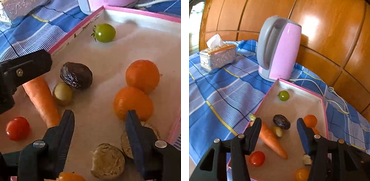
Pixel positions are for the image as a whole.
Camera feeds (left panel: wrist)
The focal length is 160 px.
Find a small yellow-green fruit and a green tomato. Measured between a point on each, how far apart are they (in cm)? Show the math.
Small yellow-green fruit: pixel (63, 93), depth ≈ 17.3 cm
Green tomato: pixel (105, 32), depth ≈ 23.7 cm
Difference across the image ≈ 9.7 cm
Depth difference = 23.7 - 17.3 = 6.4 cm
Distance = √(difference across the image² + depth difference²) = √(9.7² + 6.4²) = 11.6 cm
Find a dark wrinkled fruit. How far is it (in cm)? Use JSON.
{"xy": [76, 75], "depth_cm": 18.1}
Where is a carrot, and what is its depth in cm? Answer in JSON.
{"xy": [42, 100], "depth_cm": 16.4}
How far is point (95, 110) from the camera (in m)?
0.174
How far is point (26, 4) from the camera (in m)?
0.403
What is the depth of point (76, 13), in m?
0.353
